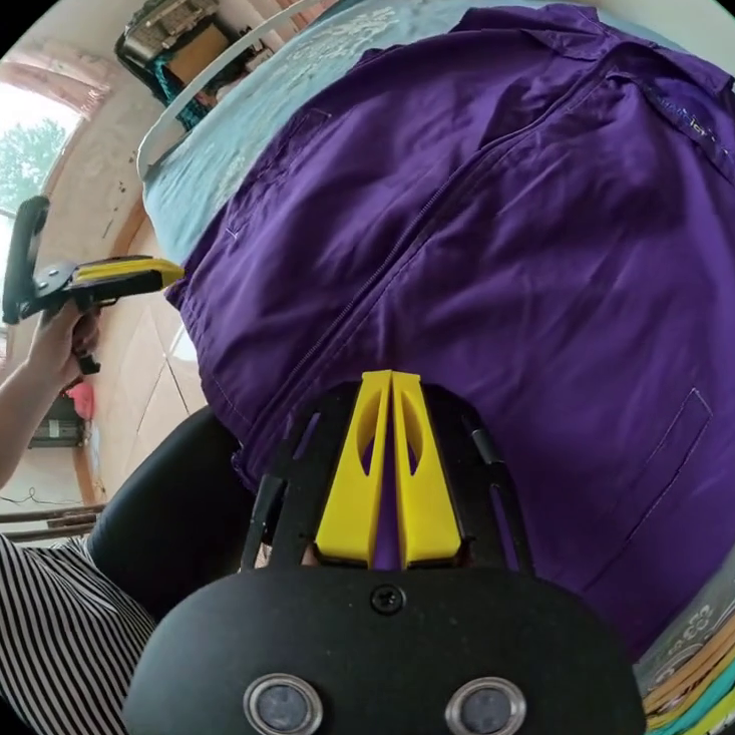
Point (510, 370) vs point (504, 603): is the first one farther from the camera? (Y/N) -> Y.
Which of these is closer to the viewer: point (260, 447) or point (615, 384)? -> Point (615, 384) is nearer the lens.
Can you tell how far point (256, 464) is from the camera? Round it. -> Looks like 22 centimeters.
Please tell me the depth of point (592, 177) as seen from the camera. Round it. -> Approximately 14 centimeters.
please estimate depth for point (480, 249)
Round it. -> The depth is 18 centimeters.
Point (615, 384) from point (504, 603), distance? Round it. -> Approximately 17 centimeters.
